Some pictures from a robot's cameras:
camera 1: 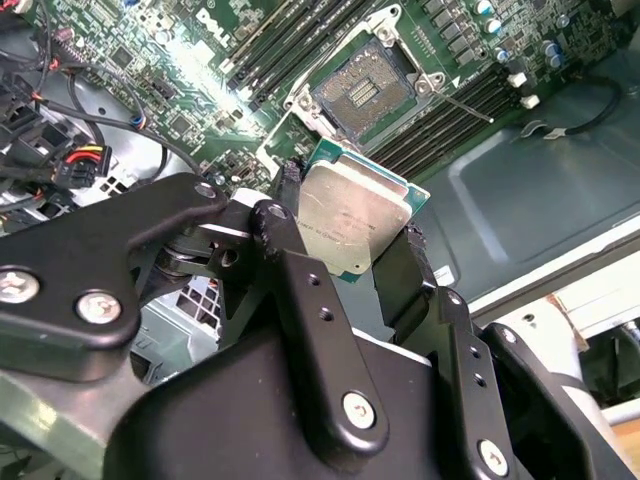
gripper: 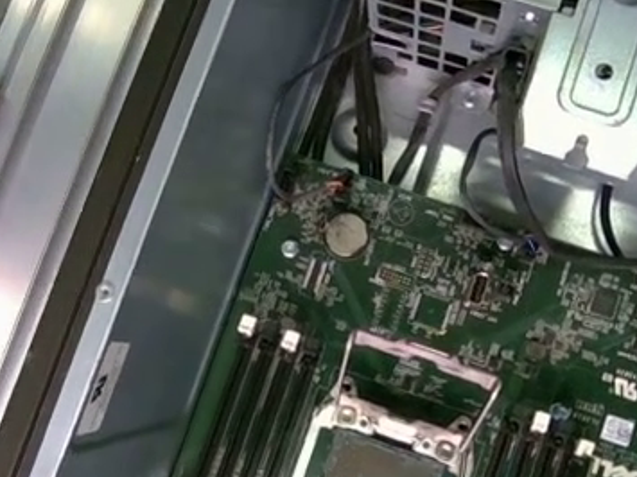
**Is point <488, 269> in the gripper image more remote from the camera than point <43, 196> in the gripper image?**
No

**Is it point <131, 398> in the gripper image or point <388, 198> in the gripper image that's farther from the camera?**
point <388, 198> in the gripper image

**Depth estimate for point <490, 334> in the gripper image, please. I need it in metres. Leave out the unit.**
0.320

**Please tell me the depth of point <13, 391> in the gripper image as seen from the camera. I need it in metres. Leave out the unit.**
0.187

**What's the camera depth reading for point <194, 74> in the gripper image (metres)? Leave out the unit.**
0.197

